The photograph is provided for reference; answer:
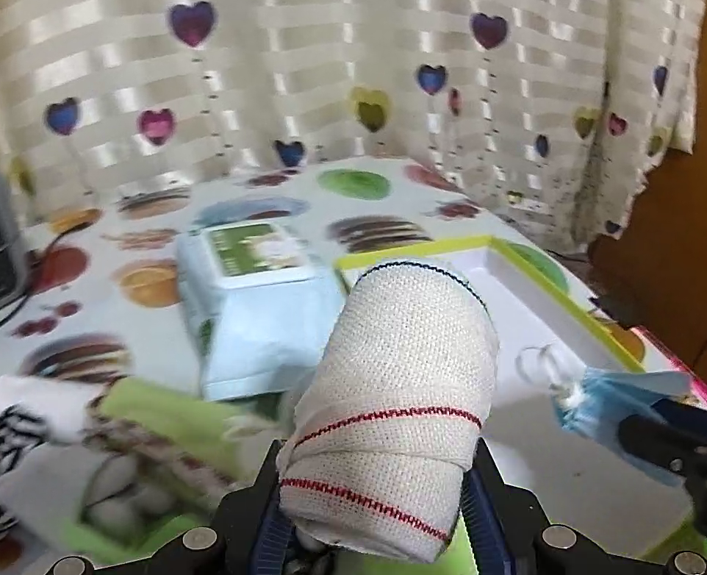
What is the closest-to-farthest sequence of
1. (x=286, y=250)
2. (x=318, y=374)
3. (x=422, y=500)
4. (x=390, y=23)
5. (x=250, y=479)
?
1. (x=422, y=500)
2. (x=318, y=374)
3. (x=250, y=479)
4. (x=286, y=250)
5. (x=390, y=23)

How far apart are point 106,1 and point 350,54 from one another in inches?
13.57

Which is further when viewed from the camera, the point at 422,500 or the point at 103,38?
the point at 103,38

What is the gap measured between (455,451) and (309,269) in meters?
0.194

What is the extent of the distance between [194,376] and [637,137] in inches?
35.90

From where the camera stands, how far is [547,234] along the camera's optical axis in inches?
35.65

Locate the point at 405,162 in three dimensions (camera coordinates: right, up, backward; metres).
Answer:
(0.072, 0.180, -0.627)

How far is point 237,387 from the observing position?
24.1cm

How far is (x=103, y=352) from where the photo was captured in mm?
299

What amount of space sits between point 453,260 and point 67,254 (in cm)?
39.0

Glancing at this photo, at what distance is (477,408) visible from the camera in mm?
100

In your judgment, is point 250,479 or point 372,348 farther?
point 250,479

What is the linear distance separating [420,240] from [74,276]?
0.345 metres

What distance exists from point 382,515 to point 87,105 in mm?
563

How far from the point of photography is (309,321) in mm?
260

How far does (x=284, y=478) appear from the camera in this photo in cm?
9.0

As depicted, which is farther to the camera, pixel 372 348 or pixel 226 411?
pixel 226 411

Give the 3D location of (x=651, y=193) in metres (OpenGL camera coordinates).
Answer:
(0.679, 0.236, -0.867)

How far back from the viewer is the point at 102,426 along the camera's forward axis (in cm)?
20.3

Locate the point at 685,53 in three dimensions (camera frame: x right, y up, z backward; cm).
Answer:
(66.3, 50.7, -65.2)

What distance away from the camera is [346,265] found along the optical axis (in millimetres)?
349

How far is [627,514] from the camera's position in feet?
0.665

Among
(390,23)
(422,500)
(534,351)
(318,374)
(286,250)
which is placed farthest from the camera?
(390,23)
